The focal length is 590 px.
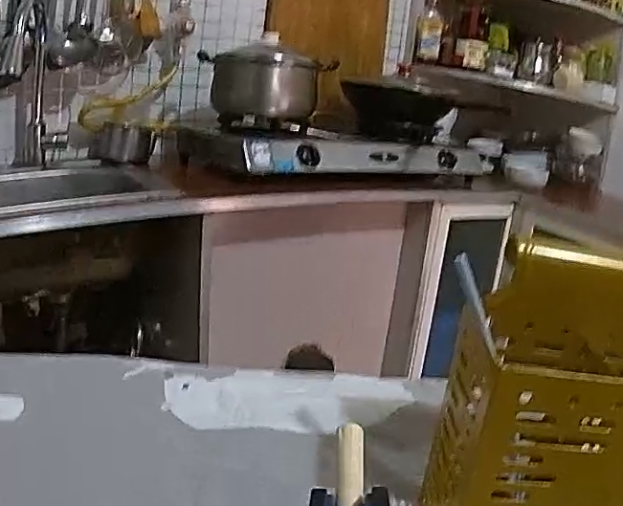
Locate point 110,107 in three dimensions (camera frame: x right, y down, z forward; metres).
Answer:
(-0.491, -0.372, 1.376)

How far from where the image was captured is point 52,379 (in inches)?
15.81

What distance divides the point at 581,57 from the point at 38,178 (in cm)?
167.3

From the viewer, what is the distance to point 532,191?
1.573 metres

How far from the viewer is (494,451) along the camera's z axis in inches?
9.18

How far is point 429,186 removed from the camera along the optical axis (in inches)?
54.50

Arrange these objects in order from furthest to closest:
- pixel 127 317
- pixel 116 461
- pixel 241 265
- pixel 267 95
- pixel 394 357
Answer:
pixel 394 357 → pixel 127 317 → pixel 267 95 → pixel 241 265 → pixel 116 461

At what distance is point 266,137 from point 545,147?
121.2 centimetres

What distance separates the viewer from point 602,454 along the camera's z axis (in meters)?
0.232

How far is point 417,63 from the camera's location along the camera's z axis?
1.903 m

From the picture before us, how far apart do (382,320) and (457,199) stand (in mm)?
361

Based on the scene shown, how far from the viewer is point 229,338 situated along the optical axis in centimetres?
118.1

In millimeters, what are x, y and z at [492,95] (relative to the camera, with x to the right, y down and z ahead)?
(634, -587, 2019)

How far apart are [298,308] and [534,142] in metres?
1.230

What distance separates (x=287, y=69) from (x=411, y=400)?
0.999 m

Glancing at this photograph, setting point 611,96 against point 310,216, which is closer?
point 310,216

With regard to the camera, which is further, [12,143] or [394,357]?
[394,357]

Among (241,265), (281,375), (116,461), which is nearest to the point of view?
(116,461)

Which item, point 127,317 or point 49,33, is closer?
point 49,33

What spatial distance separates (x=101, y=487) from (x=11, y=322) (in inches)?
46.29

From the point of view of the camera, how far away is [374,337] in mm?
1488

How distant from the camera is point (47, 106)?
1.296 m

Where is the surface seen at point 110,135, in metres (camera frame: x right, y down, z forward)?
(-0.483, -0.298, 1.364)
